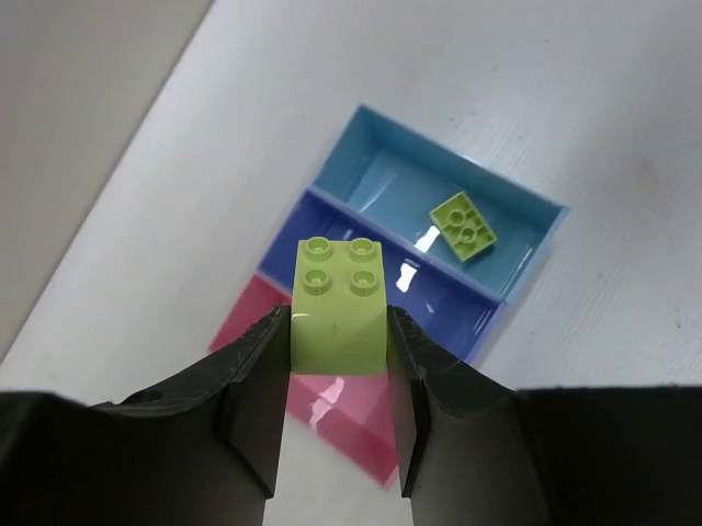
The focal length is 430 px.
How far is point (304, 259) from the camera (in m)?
0.155
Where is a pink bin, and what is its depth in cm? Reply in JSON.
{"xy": [330, 411], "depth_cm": 35.3}
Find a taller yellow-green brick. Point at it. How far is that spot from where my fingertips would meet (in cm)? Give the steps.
Where the fingertips would meet: pixel (337, 315), depth ≈ 14.9 cm
Taller yellow-green brick: pixel (338, 301), depth ≈ 14.2 cm
Ahead = object depth - fingertip depth = 14.2 - 14.9 = -0.7 cm
Right of the fingertips ≈ 0.1 cm
Down from the fingertips ≈ -0.5 cm
Straight-line distance = √(ahead² + right² + down²) = √((-0.7)² + 0.1² + (-0.5)²) = 0.9 cm
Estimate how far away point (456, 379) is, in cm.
8.2
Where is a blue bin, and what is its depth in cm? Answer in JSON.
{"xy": [461, 312], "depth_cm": 35.0}
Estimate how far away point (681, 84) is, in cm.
33.2
